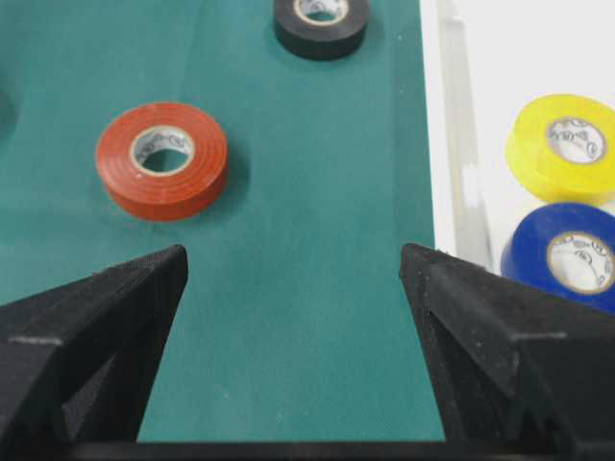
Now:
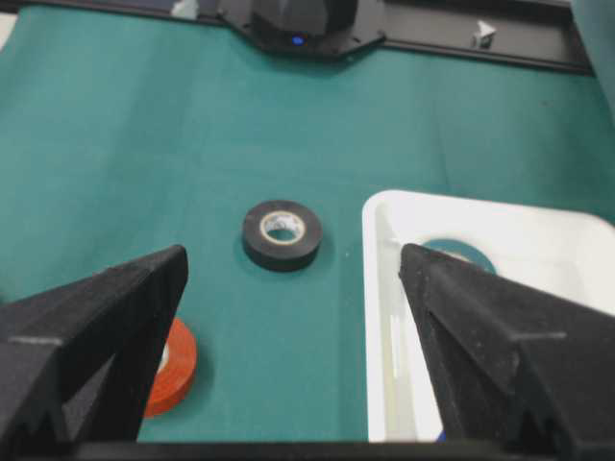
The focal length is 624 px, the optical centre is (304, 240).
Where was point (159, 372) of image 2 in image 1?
[185, 168]
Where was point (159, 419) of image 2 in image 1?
[189, 222]
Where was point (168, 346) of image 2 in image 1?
[194, 141]
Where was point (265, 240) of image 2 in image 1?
[301, 21]
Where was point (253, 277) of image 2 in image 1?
[289, 66]
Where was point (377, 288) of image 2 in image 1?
[439, 64]
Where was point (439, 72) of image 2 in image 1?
out of view
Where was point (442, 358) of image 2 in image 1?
on the gripper
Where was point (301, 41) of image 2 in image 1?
out of view
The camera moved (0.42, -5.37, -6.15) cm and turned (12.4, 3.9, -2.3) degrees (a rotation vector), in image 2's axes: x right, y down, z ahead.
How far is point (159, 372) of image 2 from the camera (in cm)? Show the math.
In image 1: (185, 168)
Lens distortion: small
Corrected for the turn = (185, 168) rotated by (-12.4, -3.9, 2.3) degrees = (141, 298)
Shift in y = 298 - 372 = -74 px
Pixels from centre = 298 - 240 = 58 px
Depth = (focal length · move down - pixels from centre · move ahead) / shift = (624 · (-5.37) - 58 · (-6.15)) / (-74) = (-3350.88 - (-356.7)) / (-74) = -2994.18 / (-74) = 40.5 cm
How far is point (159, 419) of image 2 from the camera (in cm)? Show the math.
In image 1: (189, 222)
Lens distortion: small
Corrected for the turn = (189, 222) rotated by (-12.4, -3.9, 2.3) degrees = (140, 354)
Shift in y = 354 - 419 = -65 px
Pixels from centre = 354 - 240 = 114 px
Depth = (focal length · move down - pixels from centre · move ahead) / shift = (624 · (-5.37) - 114 · (-6.15)) / (-65) = (-3350.88 - (-701.1)) / (-65) = -2649.78 / (-65) = 40.8 cm
